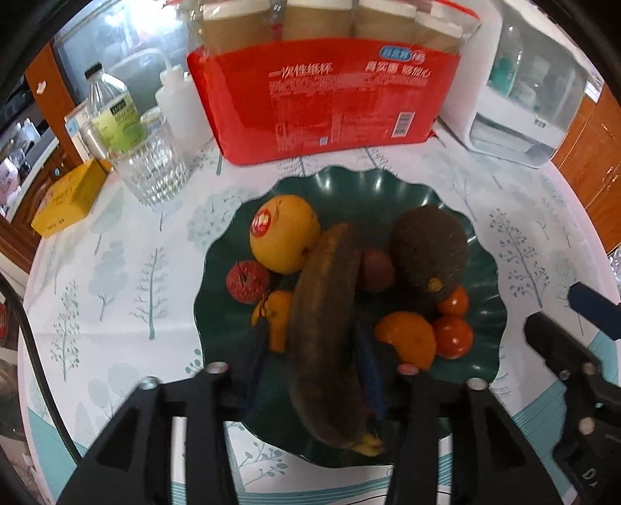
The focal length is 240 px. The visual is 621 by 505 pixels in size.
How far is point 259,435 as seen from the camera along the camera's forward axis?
0.376 feet

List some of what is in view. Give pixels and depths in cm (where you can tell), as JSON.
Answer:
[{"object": "orange mandarin", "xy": [408, 338], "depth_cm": 12.7}, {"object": "red lychee", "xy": [248, 280], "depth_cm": 15.7}, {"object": "glass", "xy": [150, 167]}, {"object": "yellow box", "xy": [66, 198]}, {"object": "brown overripe banana", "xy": [326, 330], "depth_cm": 10.6}, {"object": "dark green scalloped plate", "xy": [485, 280], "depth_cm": 16.1}]

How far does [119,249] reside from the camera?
8.38 inches

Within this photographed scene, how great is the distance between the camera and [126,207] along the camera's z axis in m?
0.244

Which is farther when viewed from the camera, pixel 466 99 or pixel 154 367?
pixel 466 99

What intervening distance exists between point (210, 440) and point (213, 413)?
10mm

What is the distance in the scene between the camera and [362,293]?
0.175 meters

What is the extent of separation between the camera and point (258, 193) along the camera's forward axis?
237 mm

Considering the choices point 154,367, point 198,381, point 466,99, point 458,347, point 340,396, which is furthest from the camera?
point 466,99

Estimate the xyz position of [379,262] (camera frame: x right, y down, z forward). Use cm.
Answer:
(4.6, 0.0, 15.3)

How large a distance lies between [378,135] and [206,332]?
0.893ft

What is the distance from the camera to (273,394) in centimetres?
13.8

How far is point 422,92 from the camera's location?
0.190 meters

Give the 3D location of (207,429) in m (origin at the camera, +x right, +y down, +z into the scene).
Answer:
(-0.027, 0.044, 0.048)

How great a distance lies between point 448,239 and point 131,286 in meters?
0.278

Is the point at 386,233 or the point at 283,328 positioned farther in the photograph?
the point at 386,233

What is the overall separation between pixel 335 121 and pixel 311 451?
0.286 meters

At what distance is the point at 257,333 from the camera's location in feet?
0.331
